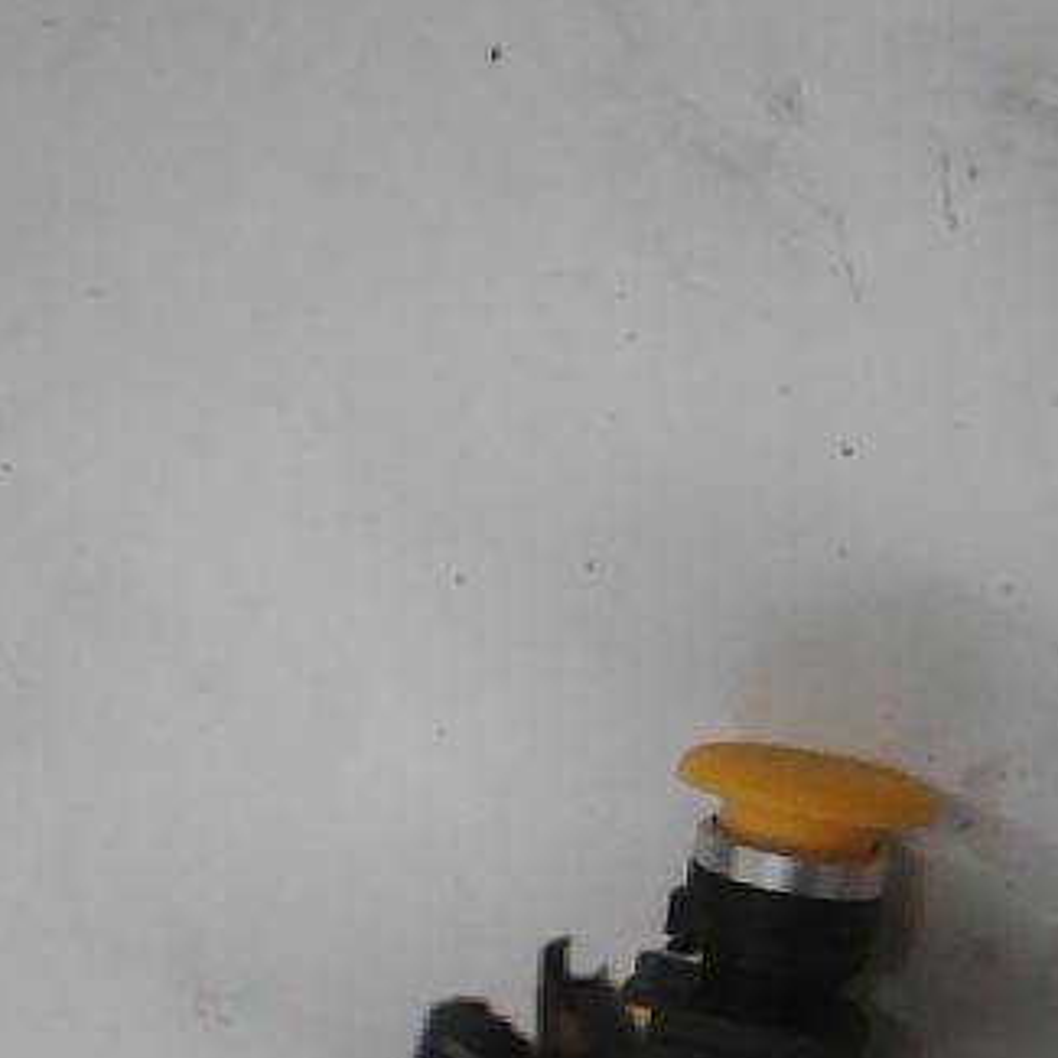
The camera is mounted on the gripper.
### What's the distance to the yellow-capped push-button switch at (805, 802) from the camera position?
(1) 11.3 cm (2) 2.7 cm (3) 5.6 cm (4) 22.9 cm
4

